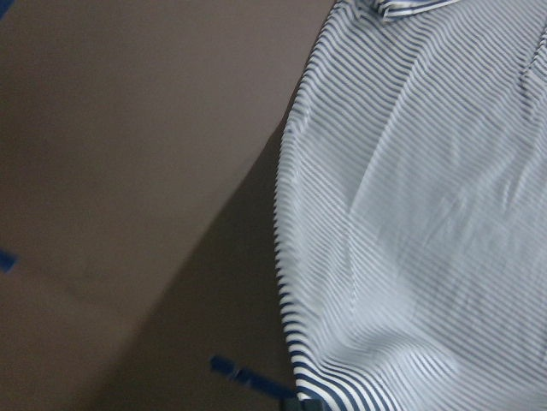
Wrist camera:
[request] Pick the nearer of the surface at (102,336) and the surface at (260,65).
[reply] the surface at (102,336)
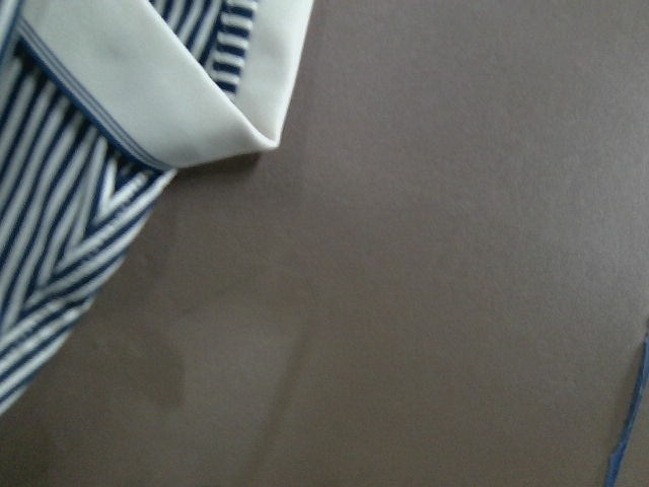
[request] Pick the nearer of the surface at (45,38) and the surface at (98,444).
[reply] the surface at (45,38)
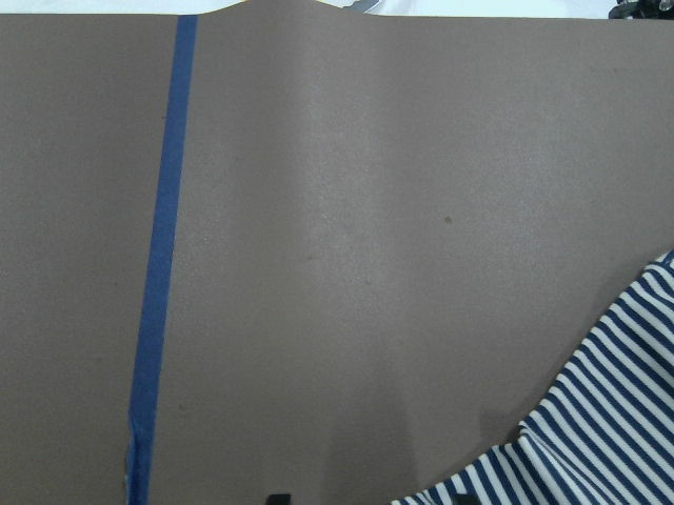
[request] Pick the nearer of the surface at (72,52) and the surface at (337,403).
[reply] the surface at (337,403)
